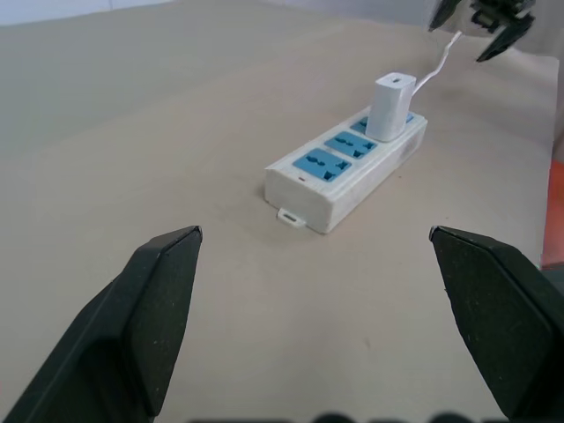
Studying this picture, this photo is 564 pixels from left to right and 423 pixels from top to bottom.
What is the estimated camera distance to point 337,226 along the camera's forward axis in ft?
0.865

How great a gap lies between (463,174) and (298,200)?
197 millimetres

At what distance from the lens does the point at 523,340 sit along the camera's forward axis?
0.208ft

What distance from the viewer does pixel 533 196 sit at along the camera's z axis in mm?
327

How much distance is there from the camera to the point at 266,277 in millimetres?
223

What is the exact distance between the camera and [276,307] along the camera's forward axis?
0.205m

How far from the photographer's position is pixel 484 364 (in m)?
0.076

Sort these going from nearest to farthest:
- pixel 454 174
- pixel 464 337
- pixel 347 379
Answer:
1. pixel 464 337
2. pixel 347 379
3. pixel 454 174

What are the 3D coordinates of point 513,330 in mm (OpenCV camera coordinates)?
(45, 23, 66)

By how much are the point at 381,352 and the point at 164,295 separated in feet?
0.487

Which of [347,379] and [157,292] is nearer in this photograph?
[157,292]

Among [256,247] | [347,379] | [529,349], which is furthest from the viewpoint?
[256,247]

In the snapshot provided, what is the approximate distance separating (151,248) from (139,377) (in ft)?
0.088

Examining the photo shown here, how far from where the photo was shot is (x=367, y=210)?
28.5 cm

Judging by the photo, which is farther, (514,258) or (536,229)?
(536,229)

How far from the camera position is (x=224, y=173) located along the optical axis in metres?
0.310

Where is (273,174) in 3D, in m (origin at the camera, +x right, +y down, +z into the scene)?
(-0.006, -0.028, 0.252)

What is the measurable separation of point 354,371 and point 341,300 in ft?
0.148

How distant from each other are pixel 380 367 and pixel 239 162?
214 millimetres

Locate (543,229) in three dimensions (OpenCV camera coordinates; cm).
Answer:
(22.3, 1.4, 29.2)

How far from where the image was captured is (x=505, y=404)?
0.227 feet

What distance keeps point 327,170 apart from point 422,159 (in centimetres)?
15.3

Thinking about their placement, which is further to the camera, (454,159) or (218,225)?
(454,159)
